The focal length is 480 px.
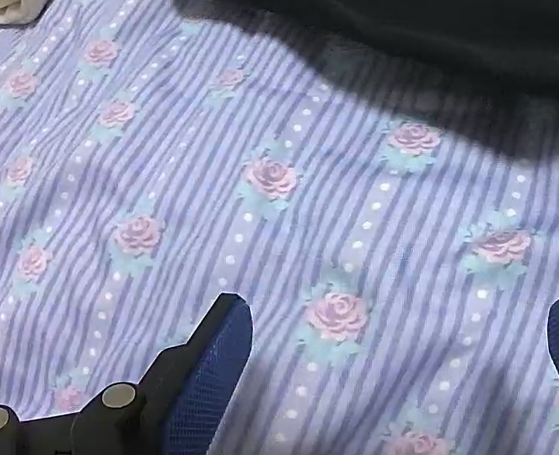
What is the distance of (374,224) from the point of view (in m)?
0.176

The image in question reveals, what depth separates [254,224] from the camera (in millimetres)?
188

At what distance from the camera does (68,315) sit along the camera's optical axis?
193mm

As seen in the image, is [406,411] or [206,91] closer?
[406,411]

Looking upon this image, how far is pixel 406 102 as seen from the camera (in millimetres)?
196

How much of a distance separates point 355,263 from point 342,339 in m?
0.028

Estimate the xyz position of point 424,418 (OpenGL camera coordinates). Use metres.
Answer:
(0.045, -0.065, -0.145)

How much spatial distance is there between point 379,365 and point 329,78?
129 millimetres

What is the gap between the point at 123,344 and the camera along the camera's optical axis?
0.181m

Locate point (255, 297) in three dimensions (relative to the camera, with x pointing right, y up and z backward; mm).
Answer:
(-10, -26, -176)

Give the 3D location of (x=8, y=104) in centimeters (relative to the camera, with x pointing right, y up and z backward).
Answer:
(-17.5, 6.8, -25.8)

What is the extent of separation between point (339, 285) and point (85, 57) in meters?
0.203

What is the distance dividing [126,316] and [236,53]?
136 mm

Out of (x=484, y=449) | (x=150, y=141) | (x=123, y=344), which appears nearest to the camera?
(x=484, y=449)

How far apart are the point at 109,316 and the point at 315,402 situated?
0.091 meters

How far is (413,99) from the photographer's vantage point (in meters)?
0.197

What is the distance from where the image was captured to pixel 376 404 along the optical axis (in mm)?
151

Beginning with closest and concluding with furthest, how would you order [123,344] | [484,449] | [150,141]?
1. [484,449]
2. [123,344]
3. [150,141]

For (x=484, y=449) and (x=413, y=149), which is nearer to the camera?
(x=484, y=449)

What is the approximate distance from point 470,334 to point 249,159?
0.371 ft

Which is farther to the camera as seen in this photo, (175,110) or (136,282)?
(175,110)

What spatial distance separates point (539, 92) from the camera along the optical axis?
0.524 ft

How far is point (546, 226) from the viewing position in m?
0.157
